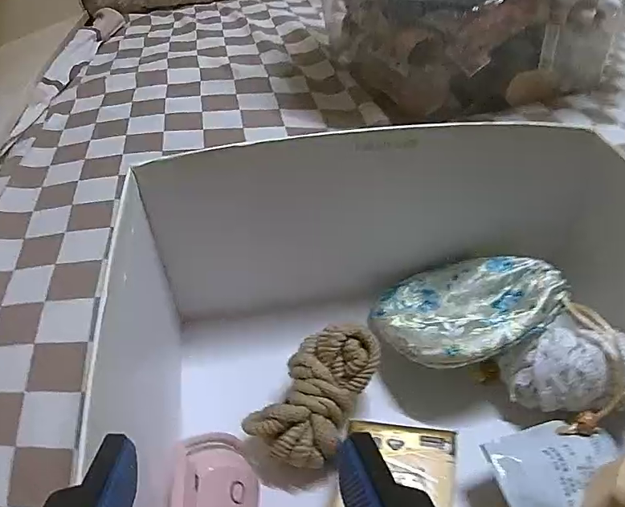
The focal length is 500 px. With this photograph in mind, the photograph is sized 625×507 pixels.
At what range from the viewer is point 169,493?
189 millimetres

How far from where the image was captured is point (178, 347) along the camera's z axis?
10.62 inches

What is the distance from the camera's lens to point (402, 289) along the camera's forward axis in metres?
0.289

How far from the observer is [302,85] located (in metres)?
0.541

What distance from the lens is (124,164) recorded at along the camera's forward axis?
1.438ft

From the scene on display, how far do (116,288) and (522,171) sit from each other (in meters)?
0.223

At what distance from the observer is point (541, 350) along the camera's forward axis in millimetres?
232

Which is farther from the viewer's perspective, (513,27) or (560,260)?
(513,27)

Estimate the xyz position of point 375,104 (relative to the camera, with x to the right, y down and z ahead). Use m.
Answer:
(0.069, -0.157, 0.503)

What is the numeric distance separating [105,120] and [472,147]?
41.2 centimetres

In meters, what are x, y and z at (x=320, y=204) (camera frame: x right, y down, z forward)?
(0.005, -0.026, 0.257)

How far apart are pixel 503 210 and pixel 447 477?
0.515 ft

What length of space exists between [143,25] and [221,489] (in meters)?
0.773

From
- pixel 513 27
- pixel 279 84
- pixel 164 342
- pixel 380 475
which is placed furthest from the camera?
pixel 279 84

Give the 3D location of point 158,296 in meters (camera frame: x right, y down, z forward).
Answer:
(-0.076, 0.021, 0.237)

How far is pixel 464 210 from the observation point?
27.6 cm

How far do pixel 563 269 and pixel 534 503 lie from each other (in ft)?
0.558

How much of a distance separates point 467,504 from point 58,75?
0.681 m

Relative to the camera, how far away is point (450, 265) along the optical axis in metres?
0.294

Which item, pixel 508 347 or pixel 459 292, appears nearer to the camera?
pixel 508 347

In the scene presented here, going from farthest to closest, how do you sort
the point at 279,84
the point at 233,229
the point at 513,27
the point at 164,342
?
1. the point at 279,84
2. the point at 513,27
3. the point at 233,229
4. the point at 164,342

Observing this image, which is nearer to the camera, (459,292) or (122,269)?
(122,269)

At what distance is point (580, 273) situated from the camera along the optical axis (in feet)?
0.935
